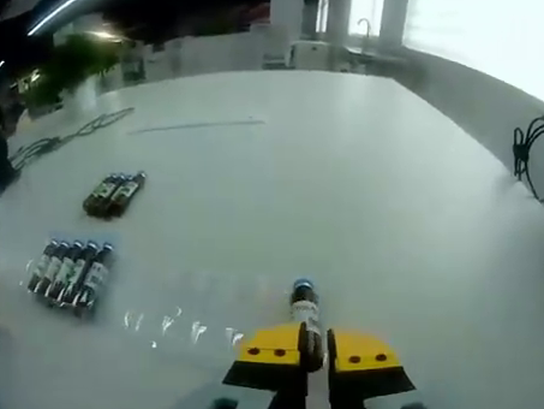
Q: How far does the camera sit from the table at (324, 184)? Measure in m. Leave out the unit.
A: 0.289
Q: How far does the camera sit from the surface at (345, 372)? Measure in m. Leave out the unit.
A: 0.070
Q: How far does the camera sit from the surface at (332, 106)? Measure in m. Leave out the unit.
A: 0.524
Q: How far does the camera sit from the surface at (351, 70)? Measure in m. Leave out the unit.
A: 2.040
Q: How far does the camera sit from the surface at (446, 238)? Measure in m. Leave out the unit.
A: 0.207
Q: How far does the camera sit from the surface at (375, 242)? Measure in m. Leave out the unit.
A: 0.214
